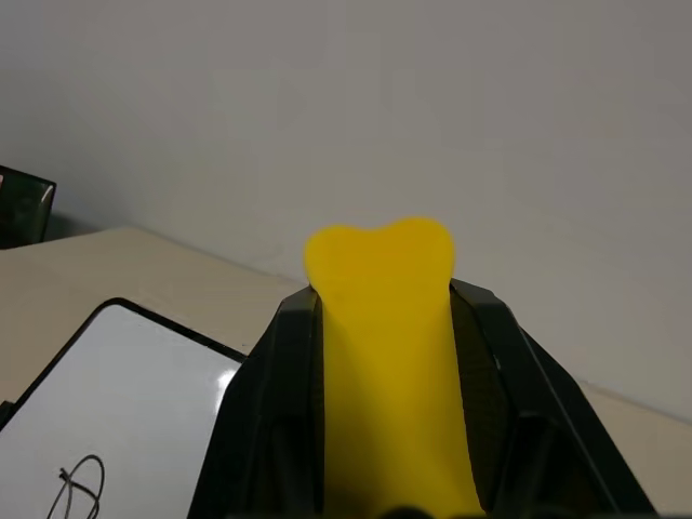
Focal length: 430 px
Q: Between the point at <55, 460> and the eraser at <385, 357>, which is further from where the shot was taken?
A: point at <55, 460>
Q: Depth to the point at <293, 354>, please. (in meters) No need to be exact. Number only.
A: 0.07
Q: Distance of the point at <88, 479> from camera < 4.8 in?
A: No
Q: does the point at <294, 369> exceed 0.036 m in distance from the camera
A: Yes
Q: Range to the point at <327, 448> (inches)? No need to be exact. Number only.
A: 3
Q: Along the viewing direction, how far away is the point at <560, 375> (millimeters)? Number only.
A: 67
